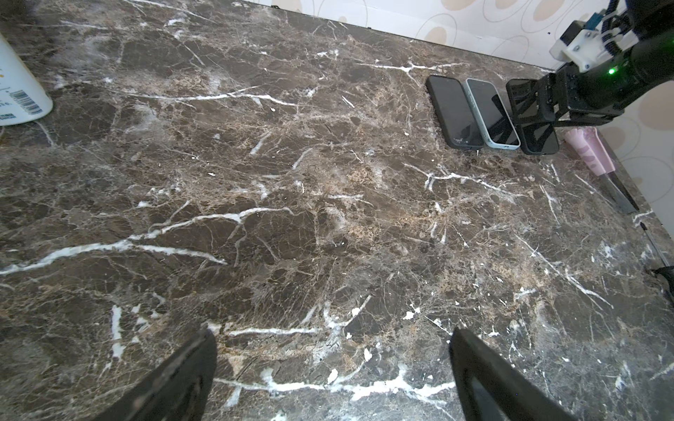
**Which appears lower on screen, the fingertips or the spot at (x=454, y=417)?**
The spot at (x=454, y=417) is lower in the camera image.

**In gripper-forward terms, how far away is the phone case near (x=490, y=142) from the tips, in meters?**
About 0.35 meters, forward only.

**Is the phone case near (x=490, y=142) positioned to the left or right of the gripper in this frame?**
Right, I think.

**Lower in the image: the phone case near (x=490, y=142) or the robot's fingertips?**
The robot's fingertips are lower in the image.

